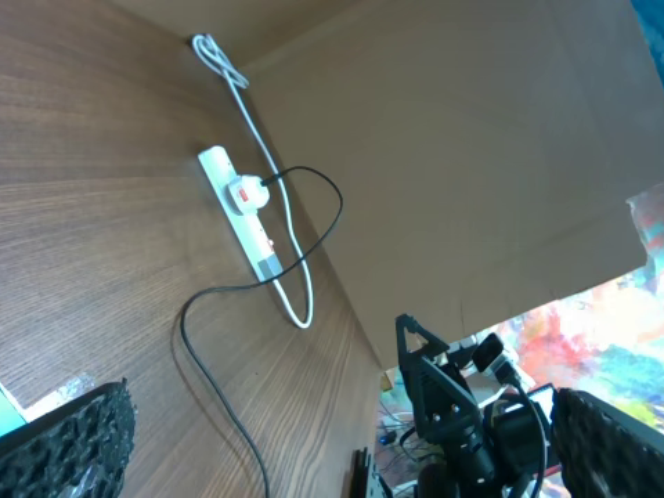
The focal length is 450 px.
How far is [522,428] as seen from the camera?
19.12 inches

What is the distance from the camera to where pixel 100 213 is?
15.64 inches

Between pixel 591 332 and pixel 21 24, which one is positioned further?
pixel 591 332

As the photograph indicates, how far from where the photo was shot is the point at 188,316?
45.1cm

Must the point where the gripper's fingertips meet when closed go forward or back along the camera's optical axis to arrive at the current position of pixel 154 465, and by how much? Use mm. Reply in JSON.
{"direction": "forward", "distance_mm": 239}

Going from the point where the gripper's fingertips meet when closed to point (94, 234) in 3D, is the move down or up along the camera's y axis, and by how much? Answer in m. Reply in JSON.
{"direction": "up", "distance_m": 0.046}

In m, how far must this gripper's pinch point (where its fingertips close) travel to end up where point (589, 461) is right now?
0.048

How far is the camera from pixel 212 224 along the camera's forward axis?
22.94 inches

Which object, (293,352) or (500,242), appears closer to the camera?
(293,352)

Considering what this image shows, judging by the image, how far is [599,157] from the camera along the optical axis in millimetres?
914

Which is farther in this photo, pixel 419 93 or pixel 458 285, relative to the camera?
pixel 458 285

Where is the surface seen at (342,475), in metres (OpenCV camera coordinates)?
(0.015, 0.316, 0.624)

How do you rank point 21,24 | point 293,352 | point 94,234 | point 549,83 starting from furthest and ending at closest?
point 549,83
point 293,352
point 21,24
point 94,234

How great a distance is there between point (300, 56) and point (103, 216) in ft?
2.272

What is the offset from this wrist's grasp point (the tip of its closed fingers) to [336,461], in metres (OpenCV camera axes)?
(0.004, 0.264, 0.532)

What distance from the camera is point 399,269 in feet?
3.409

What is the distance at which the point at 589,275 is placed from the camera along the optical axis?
3.187 ft

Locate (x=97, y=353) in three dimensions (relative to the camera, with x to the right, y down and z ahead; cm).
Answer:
(-17.0, 7.6, 33.1)

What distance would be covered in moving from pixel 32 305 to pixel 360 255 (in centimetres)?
79.1

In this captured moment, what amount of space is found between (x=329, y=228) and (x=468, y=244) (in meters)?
0.314

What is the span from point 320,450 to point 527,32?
0.862 m

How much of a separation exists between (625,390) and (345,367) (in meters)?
2.572

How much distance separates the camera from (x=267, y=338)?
593 mm

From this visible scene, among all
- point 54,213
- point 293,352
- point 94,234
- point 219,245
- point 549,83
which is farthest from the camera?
point 549,83

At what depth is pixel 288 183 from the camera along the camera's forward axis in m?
1.005

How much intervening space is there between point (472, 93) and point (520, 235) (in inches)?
12.80

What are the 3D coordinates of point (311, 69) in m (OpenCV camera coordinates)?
(-0.042, -0.384, 0.963)
